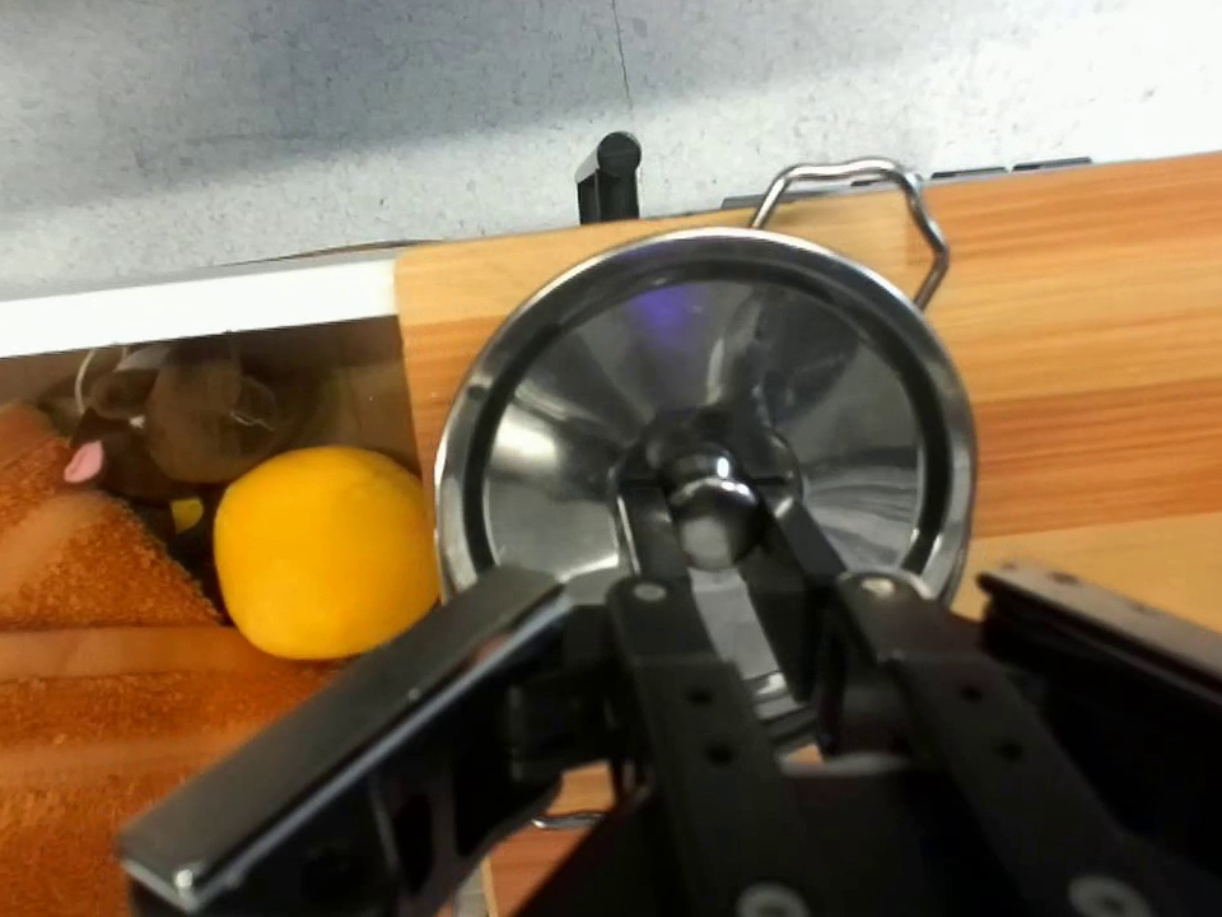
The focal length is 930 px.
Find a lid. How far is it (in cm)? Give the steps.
Position in the image: (723, 322)
Edges: (449, 420), (967, 407)
Apparent size = sqrt((967 - 449)^2 + (420 - 407)^2) = 518 px
Physical size ≈ 9.4 cm
Depth = focal length * physical size / apparent size = 930 * 9.4 / 518 = 16.9 cm
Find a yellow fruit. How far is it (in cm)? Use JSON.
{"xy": [322, 526], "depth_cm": 25.1}
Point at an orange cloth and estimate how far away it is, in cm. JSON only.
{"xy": [10, 679], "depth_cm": 22.6}
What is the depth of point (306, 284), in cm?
20.9
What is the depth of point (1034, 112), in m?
0.814
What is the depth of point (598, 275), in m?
0.161
